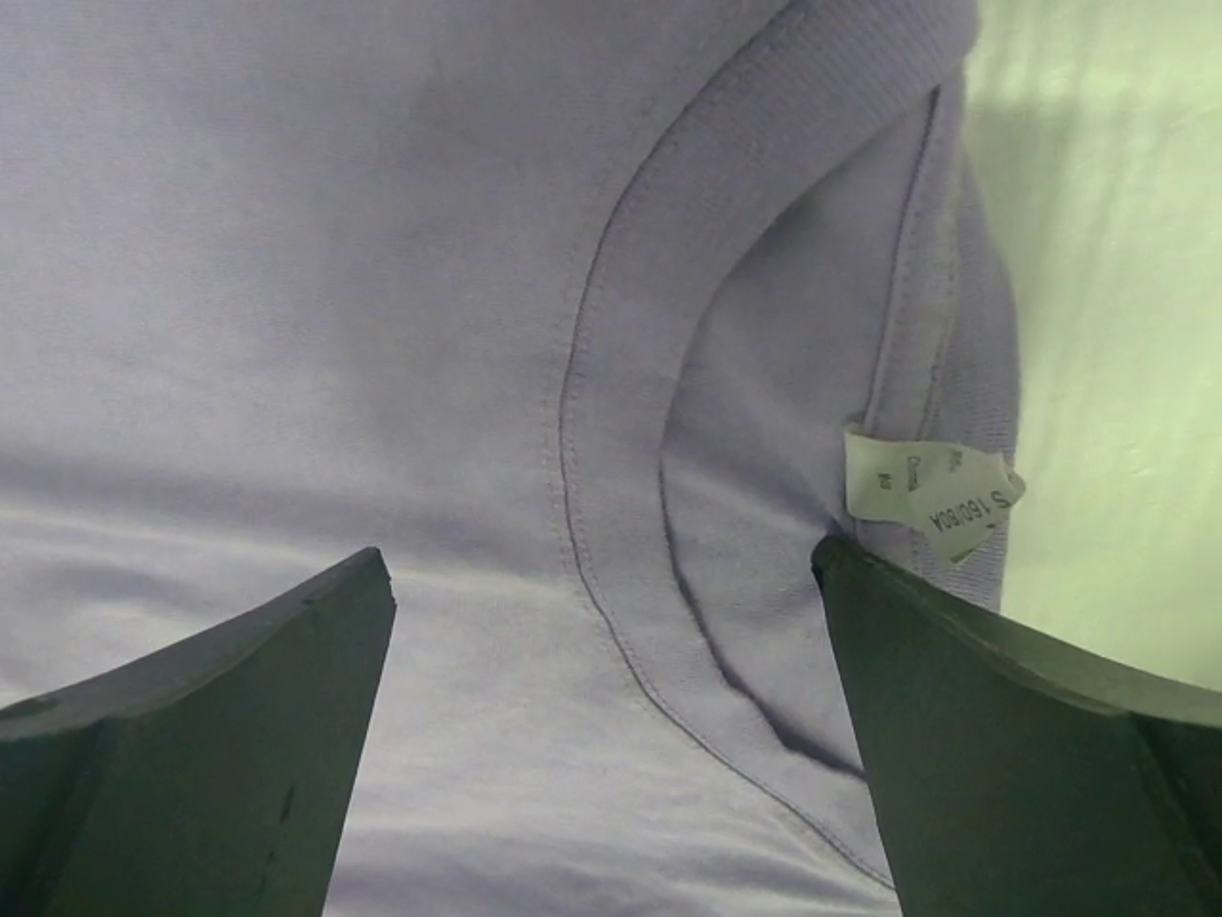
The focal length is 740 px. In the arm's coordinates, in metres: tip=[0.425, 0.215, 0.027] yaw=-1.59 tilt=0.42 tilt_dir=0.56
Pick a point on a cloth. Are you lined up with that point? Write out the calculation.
Cloth: pixel (524, 297)
Going straight down, the gripper lands at: (618, 512)
Offset right in the image ≈ -0.022 m
Offset up in the image ≈ 0.045 m
Image right, in the arm's axes = (cos(yaw), sin(yaw)) = (cos(-1.59), sin(-1.59)) = (-0.019, -1.000)
Image up, in the arm's axes = (-sin(yaw), cos(yaw)) = (1.000, -0.019)
Move = offset right × image right + offset up × image up = -0.022 × (-0.019, -1.000) + 0.045 × (1.000, -0.019) = (0.045, 0.021) m
Target = tip + move = (0.425, 0.215) + (0.045, 0.021) = (0.470, 0.236) m
Distance to move = √(0.045² + 0.021²) = 0.050 m
Lined up (within 0.02 m)? 0.050 ≥ 0.02, so no
